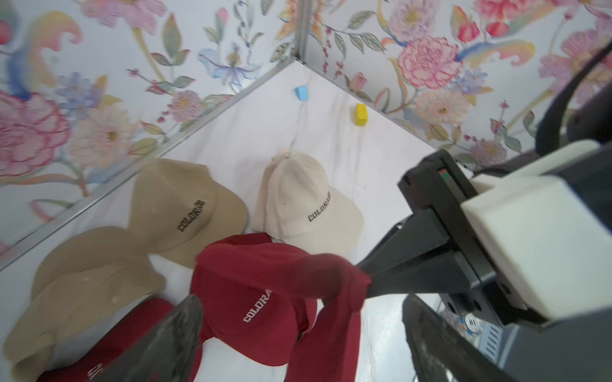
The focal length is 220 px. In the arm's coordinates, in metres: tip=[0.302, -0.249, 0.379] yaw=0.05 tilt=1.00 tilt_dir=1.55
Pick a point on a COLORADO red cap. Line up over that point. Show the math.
COLORADO red cap: at (134, 325)
Spot straight below the gripper: (281, 317)
Offset right in the image ≈ -0.244 m
Offset up in the image ≈ -0.011 m
Image right, in the arm's axes = (cos(yaw), sin(yaw)) = (cos(0.05), sin(0.05)) = (0.999, 0.050)
Image up, in the arm's axes = (-sin(yaw), cos(yaw)) = (-0.050, 0.999)
Move = offset right * image right + offset up * image up = -0.244 * (0.999, 0.050) + (-0.011) * (-0.050, 0.999) = (-0.243, -0.023) m
Goal = tip + move = (0.302, -0.249) + (-0.243, -0.023) = (0.059, -0.272) m
Distance to move = sqrt((-0.243)^2 + (-0.023)^2) = 0.244 m
Already lined up (within 0.02 m)? 0.244 >= 0.02, so no
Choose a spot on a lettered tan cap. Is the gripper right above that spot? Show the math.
Lettered tan cap: at (96, 273)
Spot straight below the gripper: (281, 317)
Offset right in the image ≈ -0.294 m
Offset up in the image ≈ 0.055 m
Image right, in the arm's axes = (cos(yaw), sin(yaw)) = (cos(0.05), sin(0.05)) = (0.999, 0.050)
Image up, in the arm's axes = (-sin(yaw), cos(yaw)) = (-0.050, 0.999)
Move = offset right * image right + offset up * image up = -0.294 * (0.999, 0.050) + 0.055 * (-0.050, 0.999) = (-0.296, 0.040) m
Goal = tip + move = (0.302, -0.249) + (-0.296, 0.040) = (0.006, -0.209) m
Distance to move = sqrt((-0.296)^2 + 0.040^2) = 0.299 m
Lined up (within 0.02 m)? 0.299 >= 0.02, so no
